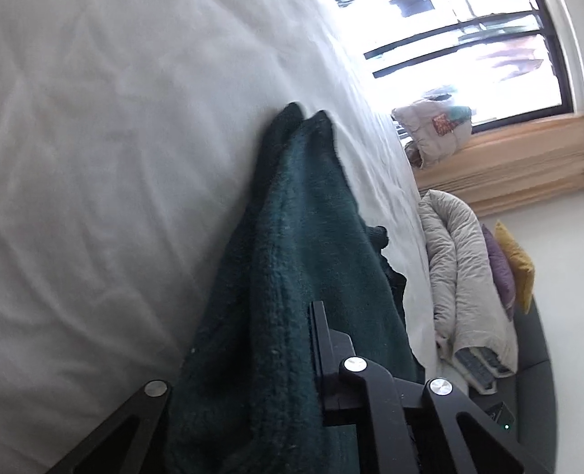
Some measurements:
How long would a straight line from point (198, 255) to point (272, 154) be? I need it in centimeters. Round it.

About 9cm.

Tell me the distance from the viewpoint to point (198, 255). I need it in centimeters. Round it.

Somewhere near 12cm.

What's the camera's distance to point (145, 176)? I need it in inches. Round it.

4in from the camera.

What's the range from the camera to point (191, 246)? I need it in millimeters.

About 118mm.

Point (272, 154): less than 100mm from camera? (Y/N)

N

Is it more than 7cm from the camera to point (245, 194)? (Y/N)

Y

